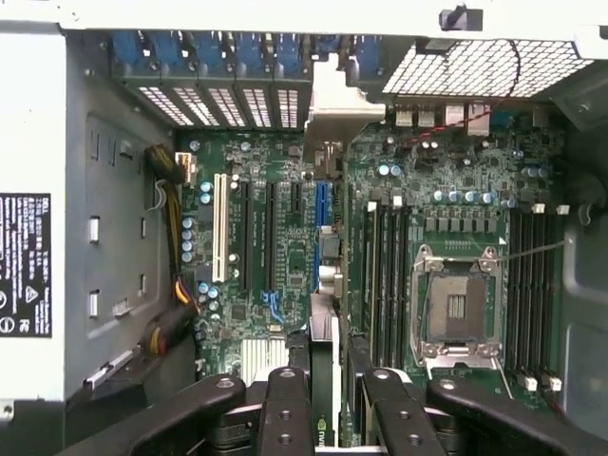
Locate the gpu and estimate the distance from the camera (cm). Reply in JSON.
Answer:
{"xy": [323, 360], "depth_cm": 13.5}

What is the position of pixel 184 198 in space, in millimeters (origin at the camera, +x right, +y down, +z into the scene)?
(-98, -29, 309)

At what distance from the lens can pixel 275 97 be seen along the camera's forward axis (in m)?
0.228

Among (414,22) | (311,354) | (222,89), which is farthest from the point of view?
(222,89)

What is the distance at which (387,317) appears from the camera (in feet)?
1.014

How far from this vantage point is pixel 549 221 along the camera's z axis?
1.016 ft

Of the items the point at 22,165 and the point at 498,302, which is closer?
the point at 22,165

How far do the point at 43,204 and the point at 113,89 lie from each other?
7.9cm

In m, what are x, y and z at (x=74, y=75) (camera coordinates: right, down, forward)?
(-0.105, -0.072, 0.169)

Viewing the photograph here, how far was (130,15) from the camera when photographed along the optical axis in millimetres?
158

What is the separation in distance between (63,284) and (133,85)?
0.116m

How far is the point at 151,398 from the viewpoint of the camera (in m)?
0.220

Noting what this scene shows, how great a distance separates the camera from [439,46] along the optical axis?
175mm

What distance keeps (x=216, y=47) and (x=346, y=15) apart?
68mm

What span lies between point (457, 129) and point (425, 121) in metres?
0.026

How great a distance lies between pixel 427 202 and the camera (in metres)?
0.312

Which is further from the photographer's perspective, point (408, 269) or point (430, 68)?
point (408, 269)

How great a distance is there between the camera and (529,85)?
0.254 metres
